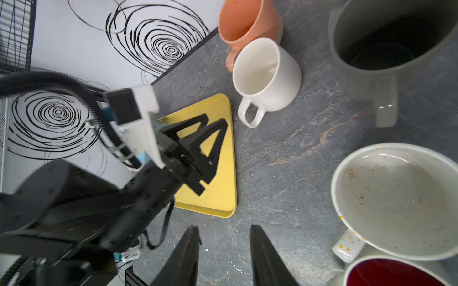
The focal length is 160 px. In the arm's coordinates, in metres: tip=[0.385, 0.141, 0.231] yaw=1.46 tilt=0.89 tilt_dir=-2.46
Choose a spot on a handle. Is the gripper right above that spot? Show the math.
Handle: at (347, 248)
Spot straight below the gripper: (311, 187)
Offset right in the picture ~ 0.048 m
Offset up in the picture ~ -0.041 m
Picture right, in the arm's axes = (cos(yaw), sin(yaw)) = (cos(1.46), sin(1.46)) = (0.111, 0.994)
Picture up, in the arm's axes = (-sin(yaw), cos(yaw)) = (-0.994, 0.111)
Move = offset right * picture right + offset up * picture up = 0.048 * (0.111, 0.994) + (-0.041) * (-0.994, 0.111) = (0.046, 0.043) m
Goal = tip + move = (0.385, 0.141) + (0.046, 0.043) = (0.431, 0.184) m
Length of the move = sqrt(0.046**2 + 0.043**2) = 0.063 m
Lined up (within 0.02 m)? 0.063 >= 0.02, so no
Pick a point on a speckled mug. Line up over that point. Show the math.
Speckled mug: at (395, 182)
Spot straight below the gripper: (311, 187)
Offset right in the picture ~ 0.094 m
Offset up in the picture ~ 0.016 m
Picture right, in the arm's axes = (cos(yaw), sin(yaw)) = (cos(1.46), sin(1.46)) = (0.111, 0.994)
Picture up, in the arm's axes = (-sin(yaw), cos(yaw)) = (-0.994, 0.111)
Move = offset right * picture right + offset up * picture up = 0.094 * (0.111, 0.994) + 0.016 * (-0.994, 0.111) = (-0.005, 0.095) m
Goal = tip + move = (0.385, 0.141) + (-0.005, 0.095) = (0.380, 0.236) m
Length of the move = sqrt((-0.005)**2 + 0.095**2) = 0.095 m
Lined up before moving (within 0.02 m)? 0.095 >= 0.02, so no
